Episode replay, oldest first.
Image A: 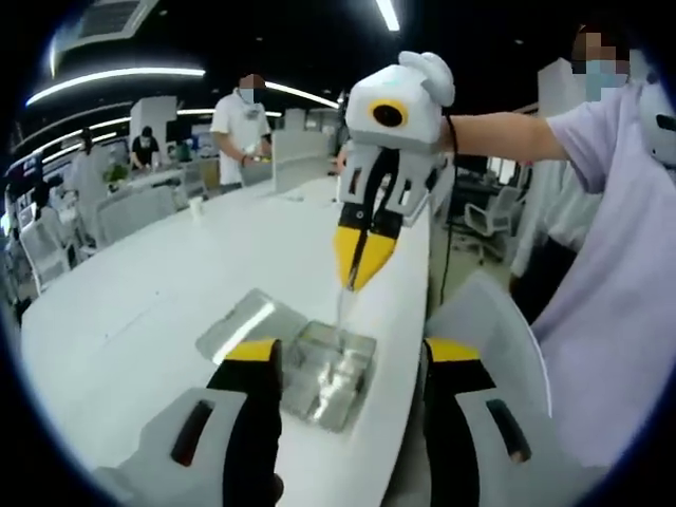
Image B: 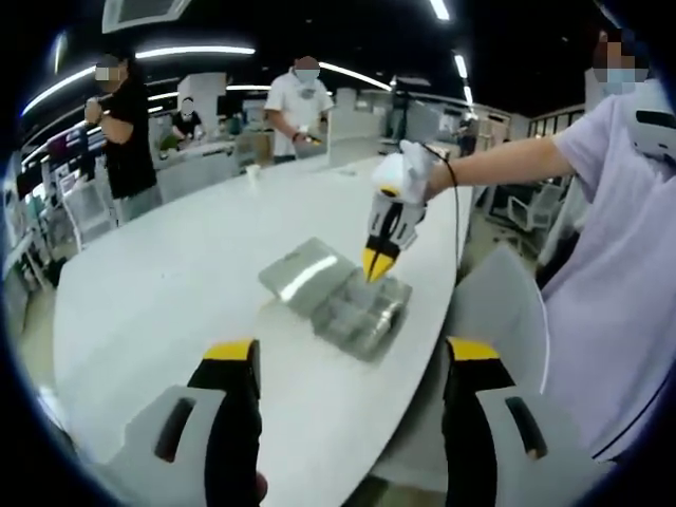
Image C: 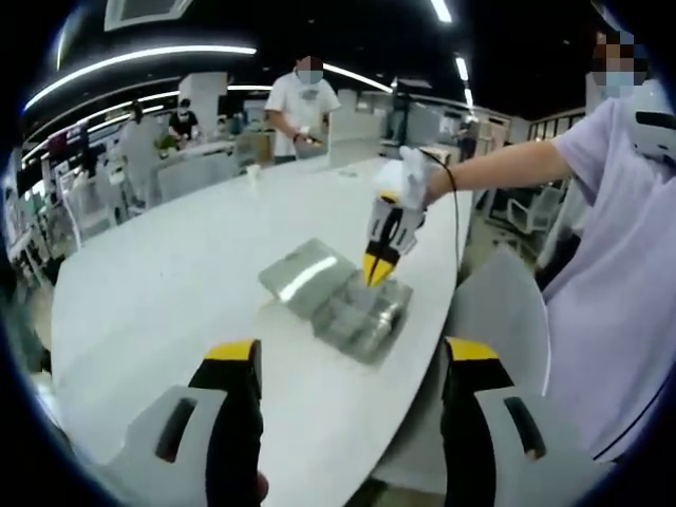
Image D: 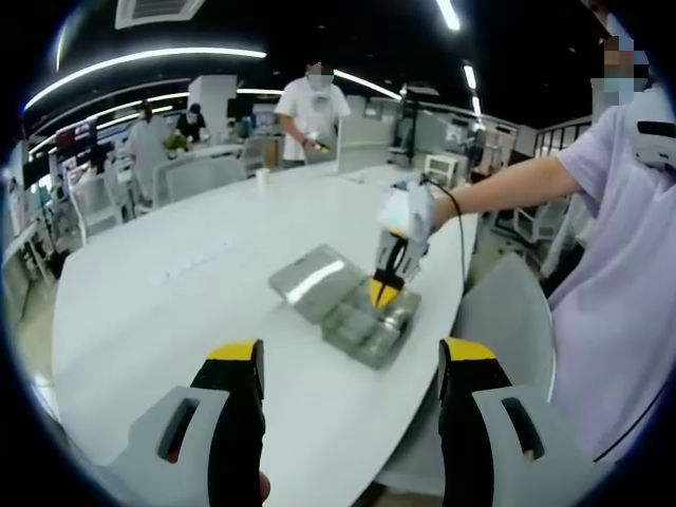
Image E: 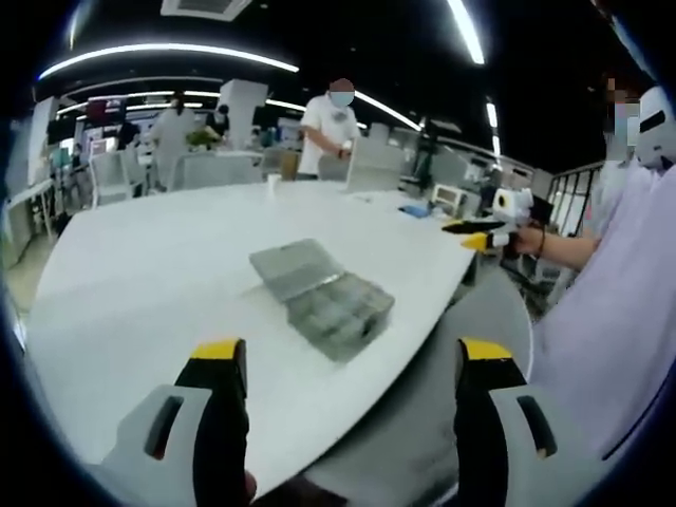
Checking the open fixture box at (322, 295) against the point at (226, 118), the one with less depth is the open fixture box at (322, 295).
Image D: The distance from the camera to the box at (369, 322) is 13.5 in.
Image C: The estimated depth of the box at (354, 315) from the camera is 13.7 in.
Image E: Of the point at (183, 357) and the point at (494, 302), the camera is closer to the point at (183, 357).
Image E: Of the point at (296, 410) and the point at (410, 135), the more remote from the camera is the point at (410, 135).
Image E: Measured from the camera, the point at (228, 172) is 44.2 in away.
